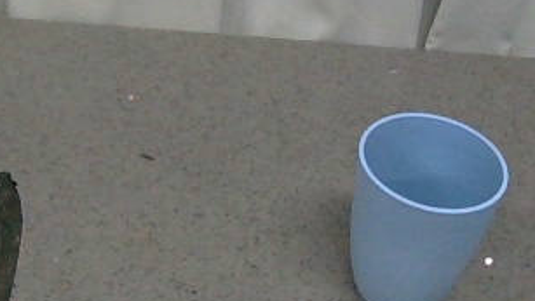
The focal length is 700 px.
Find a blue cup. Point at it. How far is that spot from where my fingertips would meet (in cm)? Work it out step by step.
Where the fingertips would meet: pixel (303, 217), depth ~ 10.2 cm
Blue cup: pixel (434, 178), depth ~ 41.6 cm
Ahead = object depth - fingertip depth = 41.6 - 10.2 = 31.4 cm
Right of the fingertips ~ 10.6 cm
Down from the fingertips ~ 4.3 cm
Total distance = sqrt(ahead**2 + right**2 + down**2) = sqrt(31.4**2 + 10.6**2 + 4.3**2) = 33.4 cm
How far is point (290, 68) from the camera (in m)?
0.625
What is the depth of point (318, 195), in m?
0.493
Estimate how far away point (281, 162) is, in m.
0.518
